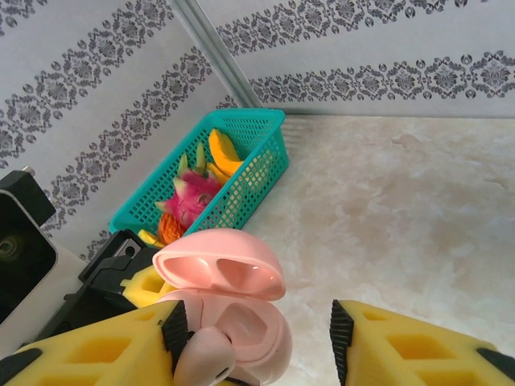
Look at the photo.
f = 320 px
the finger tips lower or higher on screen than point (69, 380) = higher
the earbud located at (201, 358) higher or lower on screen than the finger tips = lower
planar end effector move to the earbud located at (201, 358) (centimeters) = left by 1.6, down by 0.3
